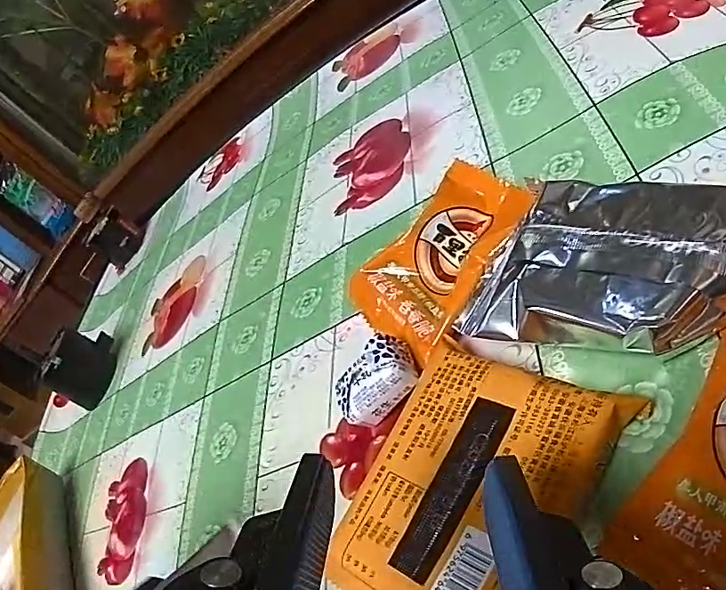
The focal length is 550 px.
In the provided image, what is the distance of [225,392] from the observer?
1.008ft

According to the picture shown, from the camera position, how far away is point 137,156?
129.6cm

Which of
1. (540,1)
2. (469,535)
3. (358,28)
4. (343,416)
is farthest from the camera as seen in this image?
(358,28)

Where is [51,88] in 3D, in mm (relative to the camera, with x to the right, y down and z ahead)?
(-850, -565, 1233)

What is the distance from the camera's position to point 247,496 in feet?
0.796

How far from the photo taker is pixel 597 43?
10.44 inches

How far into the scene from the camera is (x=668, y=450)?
0.411 ft

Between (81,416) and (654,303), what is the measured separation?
19.42 inches

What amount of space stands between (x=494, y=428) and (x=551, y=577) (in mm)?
83

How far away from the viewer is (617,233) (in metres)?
0.161

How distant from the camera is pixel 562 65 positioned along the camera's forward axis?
0.276m

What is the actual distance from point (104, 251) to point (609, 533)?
2.103 ft

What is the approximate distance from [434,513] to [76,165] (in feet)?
5.132

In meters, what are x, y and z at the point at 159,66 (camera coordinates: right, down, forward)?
(-0.504, -0.563, 1.197)

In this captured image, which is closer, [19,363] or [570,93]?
[570,93]

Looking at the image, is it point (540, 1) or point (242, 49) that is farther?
point (242, 49)

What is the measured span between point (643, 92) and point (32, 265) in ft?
5.897

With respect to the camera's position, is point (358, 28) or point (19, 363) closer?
point (358, 28)

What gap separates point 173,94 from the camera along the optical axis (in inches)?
48.62

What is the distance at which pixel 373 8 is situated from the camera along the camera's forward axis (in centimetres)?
107.1

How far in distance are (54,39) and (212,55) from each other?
0.446 meters

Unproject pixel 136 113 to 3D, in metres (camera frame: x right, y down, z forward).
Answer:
(-0.587, -0.470, 1.271)

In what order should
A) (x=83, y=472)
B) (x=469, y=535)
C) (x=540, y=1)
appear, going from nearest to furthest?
(x=469, y=535) < (x=540, y=1) < (x=83, y=472)
